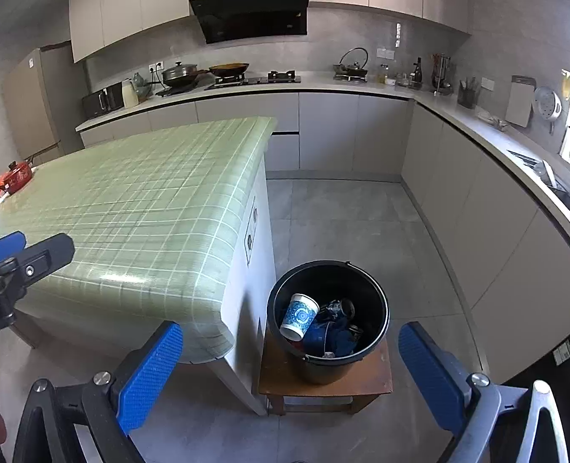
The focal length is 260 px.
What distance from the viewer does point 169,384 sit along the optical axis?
2.951 feet

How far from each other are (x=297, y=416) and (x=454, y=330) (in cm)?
85.2

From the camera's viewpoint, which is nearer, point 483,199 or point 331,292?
point 331,292

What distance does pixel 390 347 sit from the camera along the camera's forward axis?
100.3cm

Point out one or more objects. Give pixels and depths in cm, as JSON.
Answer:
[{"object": "low wooden stool", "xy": [370, 378], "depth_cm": 55.8}, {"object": "paper cup", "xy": [298, 316], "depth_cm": 50.6}, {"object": "tabletop", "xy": [139, 194], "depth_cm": 44.2}]

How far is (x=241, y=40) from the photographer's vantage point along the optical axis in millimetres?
1735

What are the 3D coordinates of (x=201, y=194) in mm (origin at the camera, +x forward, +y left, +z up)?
(413, 139, 62)

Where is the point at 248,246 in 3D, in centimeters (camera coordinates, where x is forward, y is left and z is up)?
(59.7, 8.5, -3.5)

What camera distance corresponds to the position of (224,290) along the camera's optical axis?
0.29 m

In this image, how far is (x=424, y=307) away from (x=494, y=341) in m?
0.43

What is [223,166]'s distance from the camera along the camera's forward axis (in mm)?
486

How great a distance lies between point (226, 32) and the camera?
5.346 ft

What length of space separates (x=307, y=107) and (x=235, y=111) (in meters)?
0.51

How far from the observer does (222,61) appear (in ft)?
6.12

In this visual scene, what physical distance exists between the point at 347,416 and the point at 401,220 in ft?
4.26

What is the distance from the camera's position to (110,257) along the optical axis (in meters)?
0.31

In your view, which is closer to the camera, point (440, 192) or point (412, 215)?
point (440, 192)

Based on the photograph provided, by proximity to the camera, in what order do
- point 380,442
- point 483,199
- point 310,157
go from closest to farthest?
point 380,442 → point 483,199 → point 310,157
